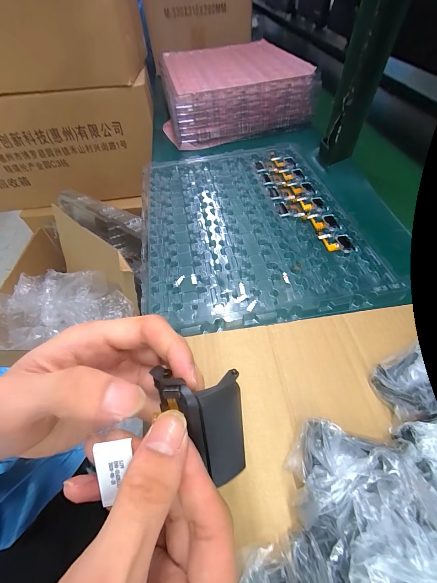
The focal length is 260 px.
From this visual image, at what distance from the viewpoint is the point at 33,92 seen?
0.573m

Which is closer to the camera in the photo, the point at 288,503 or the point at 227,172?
the point at 288,503

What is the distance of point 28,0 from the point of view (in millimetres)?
475

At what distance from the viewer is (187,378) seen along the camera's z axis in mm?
125

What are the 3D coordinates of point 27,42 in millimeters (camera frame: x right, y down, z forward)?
(-387, -503, 519)

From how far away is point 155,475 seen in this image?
0.325ft

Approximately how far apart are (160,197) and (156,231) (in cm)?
9.8

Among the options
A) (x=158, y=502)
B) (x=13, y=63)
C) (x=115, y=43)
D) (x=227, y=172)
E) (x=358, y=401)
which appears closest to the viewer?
(x=158, y=502)

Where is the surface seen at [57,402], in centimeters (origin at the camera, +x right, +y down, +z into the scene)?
(-6.7, 4.6, 10.7)

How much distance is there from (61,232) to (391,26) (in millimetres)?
696

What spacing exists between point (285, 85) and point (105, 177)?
509mm

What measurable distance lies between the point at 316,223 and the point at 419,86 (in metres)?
0.726

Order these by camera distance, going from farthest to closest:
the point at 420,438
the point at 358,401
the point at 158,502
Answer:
1. the point at 358,401
2. the point at 420,438
3. the point at 158,502

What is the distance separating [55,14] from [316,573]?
86.9 centimetres

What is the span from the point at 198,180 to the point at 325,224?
244 millimetres

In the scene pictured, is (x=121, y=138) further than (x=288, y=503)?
Yes

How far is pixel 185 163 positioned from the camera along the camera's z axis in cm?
50.1

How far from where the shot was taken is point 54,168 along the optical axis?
0.683 metres

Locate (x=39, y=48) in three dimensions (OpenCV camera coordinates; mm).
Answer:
(-370, -502, 529)

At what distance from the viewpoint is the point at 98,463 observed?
4.46 inches

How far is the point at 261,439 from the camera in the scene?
0.221 m

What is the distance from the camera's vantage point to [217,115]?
0.531 m

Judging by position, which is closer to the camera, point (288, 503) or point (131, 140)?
point (288, 503)
